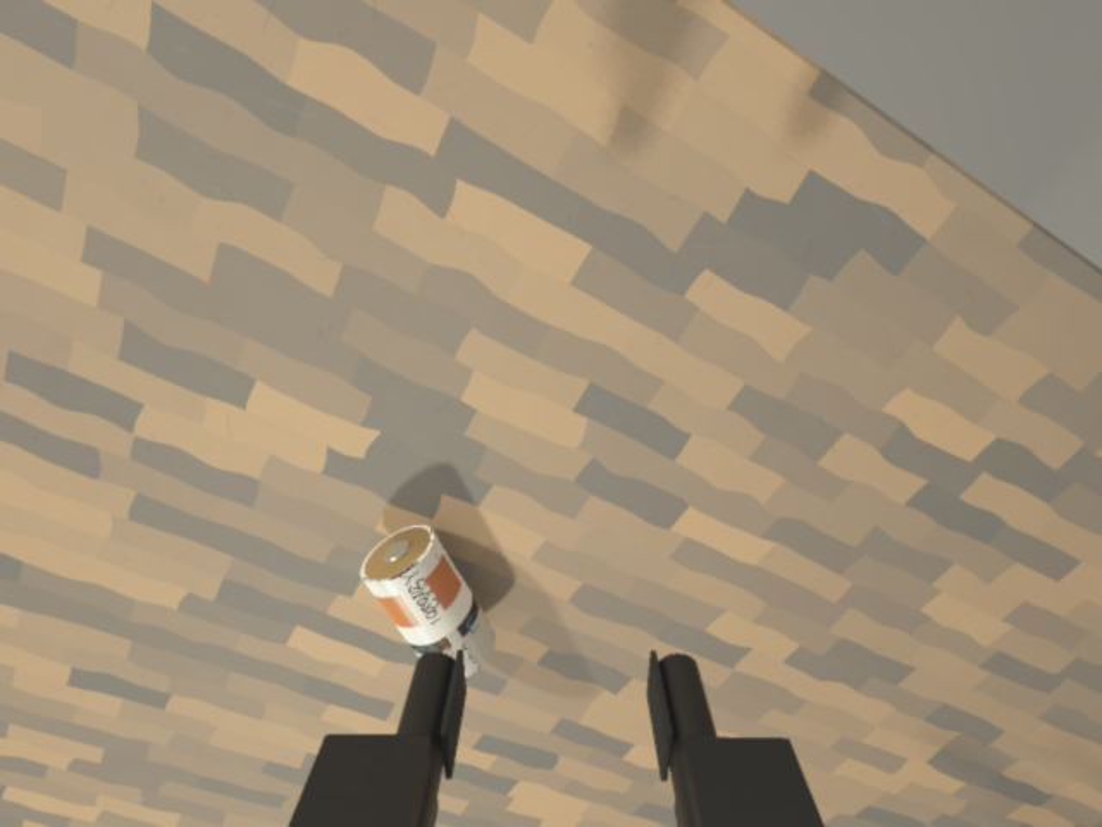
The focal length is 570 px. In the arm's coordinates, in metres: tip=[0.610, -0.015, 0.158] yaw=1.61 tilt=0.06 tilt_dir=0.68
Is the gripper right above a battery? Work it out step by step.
Battery: at (427, 596)
Where the gripper would land: (547, 441)
Offset right in the picture ≈ -0.048 m
Offset up in the picture ≈ -0.052 m
Picture right, in the arm's axes = (cos(yaw), sin(yaw)) = (cos(1.61), sin(1.61)) = (-0.039, 0.999)
Picture up, in the arm's axes = (-sin(yaw), cos(yaw)) = (-0.999, -0.039)
Move = offset right × picture right + offset up × picture up = -0.048 × (-0.039, 0.999) + (-0.052) × (-0.999, -0.039) = (0.054, -0.046) m
Target = tip + move = (0.610, -0.015) + (0.054, -0.046) = (0.664, -0.061) m
Length of the move = √(0.054² + (-0.046)²) = 0.071 m
Lined up (within 0.02 m)? 0.071 ≥ 0.02, so no
